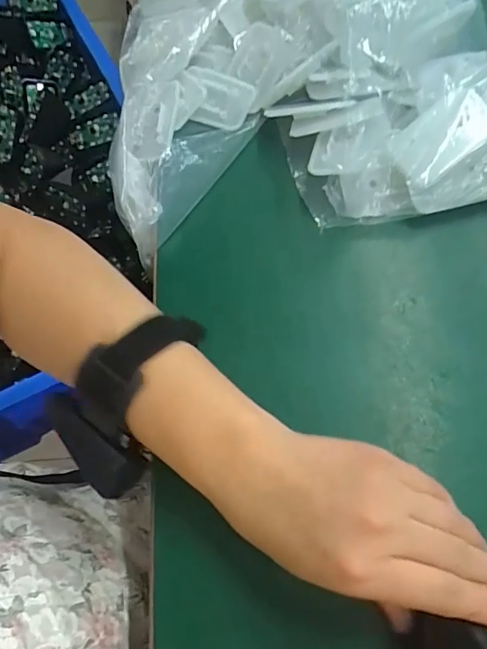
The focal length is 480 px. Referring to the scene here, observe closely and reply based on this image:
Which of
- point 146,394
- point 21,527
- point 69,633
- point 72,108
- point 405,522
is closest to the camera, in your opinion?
point 405,522

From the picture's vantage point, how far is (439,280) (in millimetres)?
319

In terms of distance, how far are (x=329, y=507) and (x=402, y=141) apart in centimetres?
24.2

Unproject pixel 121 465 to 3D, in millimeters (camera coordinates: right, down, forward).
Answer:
(-68, 78, 260)

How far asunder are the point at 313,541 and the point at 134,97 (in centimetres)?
33.5

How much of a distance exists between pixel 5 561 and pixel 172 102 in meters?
0.35

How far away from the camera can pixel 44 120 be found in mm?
565

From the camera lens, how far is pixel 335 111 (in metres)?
0.36

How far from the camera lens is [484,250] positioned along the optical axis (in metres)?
0.32

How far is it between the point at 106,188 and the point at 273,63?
0.813ft

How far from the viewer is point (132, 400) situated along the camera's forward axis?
0.24m

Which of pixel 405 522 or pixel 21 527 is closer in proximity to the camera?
pixel 405 522

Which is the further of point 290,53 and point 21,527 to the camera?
point 290,53

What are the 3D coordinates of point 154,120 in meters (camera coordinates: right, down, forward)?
(-0.072, -0.163, 0.391)

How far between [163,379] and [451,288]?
0.20 m

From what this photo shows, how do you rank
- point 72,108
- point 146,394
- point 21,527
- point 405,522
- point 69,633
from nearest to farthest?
point 405,522, point 146,394, point 69,633, point 21,527, point 72,108

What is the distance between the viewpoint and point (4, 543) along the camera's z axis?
306 millimetres

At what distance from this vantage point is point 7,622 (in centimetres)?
25.9

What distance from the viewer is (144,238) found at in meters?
0.35

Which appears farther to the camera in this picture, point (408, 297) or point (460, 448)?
point (408, 297)

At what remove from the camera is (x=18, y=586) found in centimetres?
28.0

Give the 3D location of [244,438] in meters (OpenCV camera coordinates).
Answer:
(0.000, 0.057, 0.234)

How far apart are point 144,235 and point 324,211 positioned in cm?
13.1
